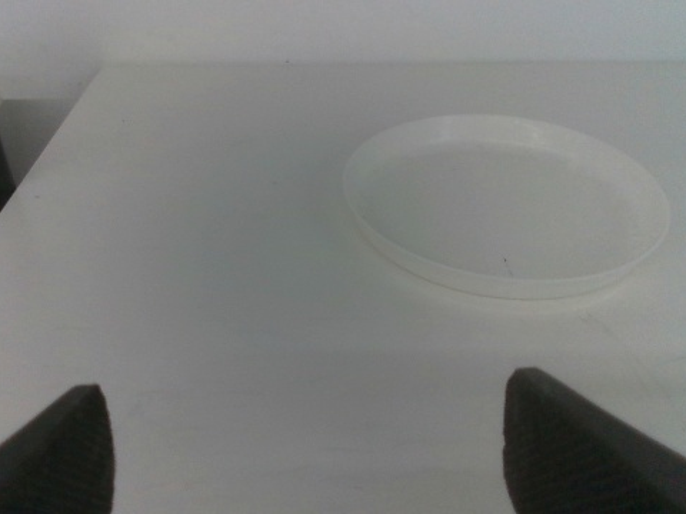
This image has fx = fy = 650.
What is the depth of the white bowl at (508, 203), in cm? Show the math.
Real size ≈ 18.1 cm
Opposite edges: (344, 175), (662, 239)
Size in pixels = √((662 - 344)² + (239 - 175)²) = 324 px
Depth = focal length · real size / size in pixels = 650 · 18.1 / 324 = 36.3 cm
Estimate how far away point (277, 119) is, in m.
0.502
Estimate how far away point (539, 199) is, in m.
0.401
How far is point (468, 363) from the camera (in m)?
0.299
